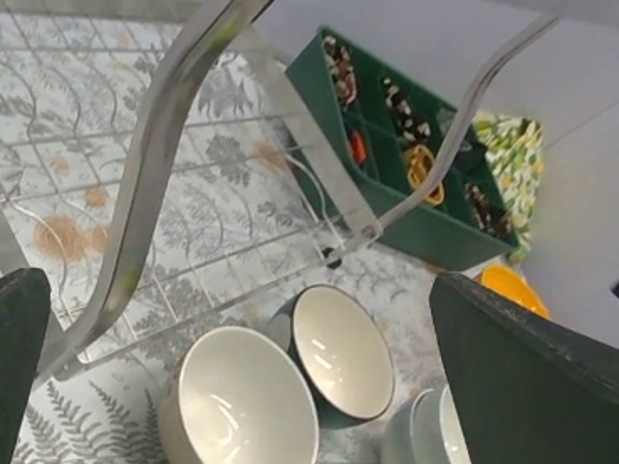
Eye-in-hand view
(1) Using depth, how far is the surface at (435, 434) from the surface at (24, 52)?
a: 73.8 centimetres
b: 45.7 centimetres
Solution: b
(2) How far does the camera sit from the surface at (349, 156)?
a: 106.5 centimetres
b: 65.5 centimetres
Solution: b
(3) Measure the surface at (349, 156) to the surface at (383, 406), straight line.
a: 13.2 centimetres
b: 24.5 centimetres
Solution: b
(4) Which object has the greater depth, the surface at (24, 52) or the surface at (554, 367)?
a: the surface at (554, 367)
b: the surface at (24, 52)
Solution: b
